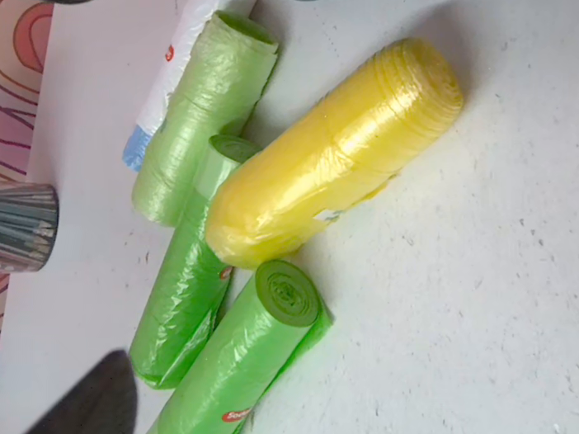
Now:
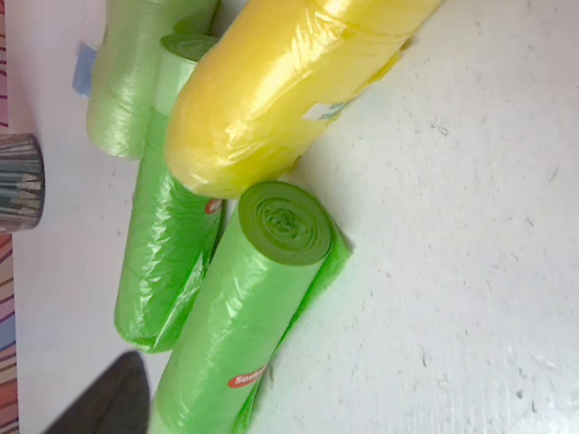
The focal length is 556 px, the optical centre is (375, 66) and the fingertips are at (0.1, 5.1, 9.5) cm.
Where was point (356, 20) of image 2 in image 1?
[361, 160]
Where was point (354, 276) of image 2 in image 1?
[331, 342]
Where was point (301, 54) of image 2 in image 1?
[321, 175]
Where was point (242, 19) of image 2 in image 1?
[281, 142]
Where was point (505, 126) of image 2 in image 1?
[451, 244]
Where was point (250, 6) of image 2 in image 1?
[287, 134]
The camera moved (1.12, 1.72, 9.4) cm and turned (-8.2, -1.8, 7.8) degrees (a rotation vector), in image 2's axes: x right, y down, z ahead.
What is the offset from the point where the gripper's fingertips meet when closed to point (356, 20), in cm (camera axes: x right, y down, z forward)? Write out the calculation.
Same point in image 1: (361, 160)
Lens distortion: small, but non-square pixels can throw off triangulation
Depth ≈ 17.9 cm
Right of the camera = (x - centre x) · depth / focal length = (356 - 375) · 17.9 / 556 = -0.6 cm
Down from the camera = (y - centre y) · depth / focal length = (20 - 66) · 17.9 / 556 = -1.5 cm
Offset = (right, down, depth) - fingertips = (-0.6, -1.5, 17.9) - (0.1, 5.1, 9.5) = (-0.7, -6.6, 8.4) cm
If I closed now, would that point be between the fingertips? no
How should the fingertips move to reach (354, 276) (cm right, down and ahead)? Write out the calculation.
Same point in image 1: (331, 342)
Lens distortion: small, but non-square pixels can throw off triangulation
Depth ≈ 22.8 cm
Right of the camera ≈ -0.9 cm
Down from the camera ≈ 8.1 cm
Offset = (right, down, depth) - fingertips = (-0.9, 8.1, 22.8) - (0.1, 5.1, 9.5) = (-1.0, 3.0, 13.3) cm
If I closed now, would that point be between the fingertips? no
